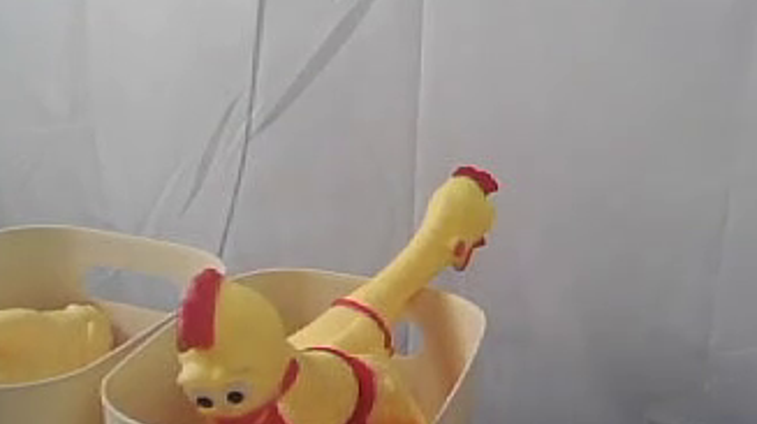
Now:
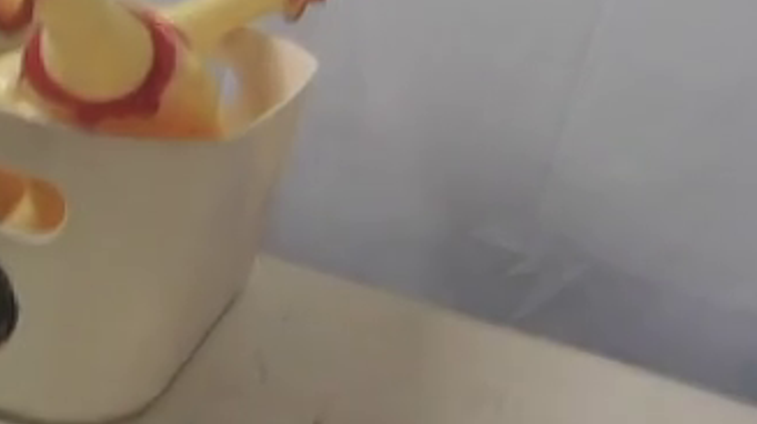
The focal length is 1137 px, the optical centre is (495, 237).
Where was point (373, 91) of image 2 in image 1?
[538, 304]
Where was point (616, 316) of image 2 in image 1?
out of view
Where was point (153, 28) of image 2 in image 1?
[357, 368]
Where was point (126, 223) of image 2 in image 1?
out of view
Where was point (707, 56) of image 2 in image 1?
out of view
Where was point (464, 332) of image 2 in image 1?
out of view
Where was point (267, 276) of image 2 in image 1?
out of view
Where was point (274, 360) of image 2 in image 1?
out of view
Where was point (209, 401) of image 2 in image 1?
out of view
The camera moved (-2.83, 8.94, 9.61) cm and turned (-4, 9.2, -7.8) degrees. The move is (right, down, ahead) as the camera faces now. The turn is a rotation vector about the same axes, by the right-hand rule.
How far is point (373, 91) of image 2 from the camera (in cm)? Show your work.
Match in image 1: (538, 304)
Lens distortion: small
Corrected for the turn = (538, 304) rotated by (4, -9.2, 7.8) degrees = (351, 218)
Disparity in y = 218 - 91 = 127 px
Pixels from centre = 218 - 237 = -19 px
Depth = (focal length * move down - pixels from centre * move ahead) / disparity = (1137 * 8.94 - (-19) * 9.61) / 127 = (10164.78 - (-182.59)) / 127 = 10347.37 / 127 = 81.5 cm
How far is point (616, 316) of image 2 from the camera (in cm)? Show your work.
Match in image 1: out of view, so can't triangulate
Depth by eye ~ 84.2 cm
